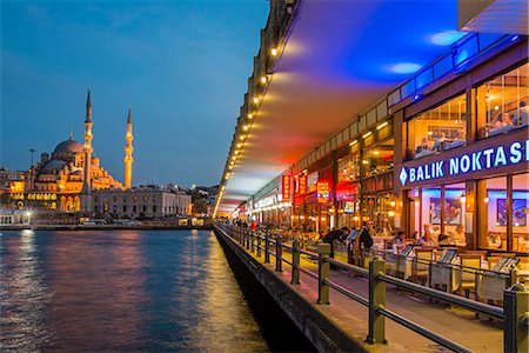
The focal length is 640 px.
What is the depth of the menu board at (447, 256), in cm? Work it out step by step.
Edge pixels: (438, 262), (457, 249)
Actual span ≈ 38.5 cm
Span in the image = √((457 − 438)² + (262 − 249)²) = 23 px
Depth = focal length × actual span / span in the image = 640 × 38.5 / 23 = 1071.3 cm
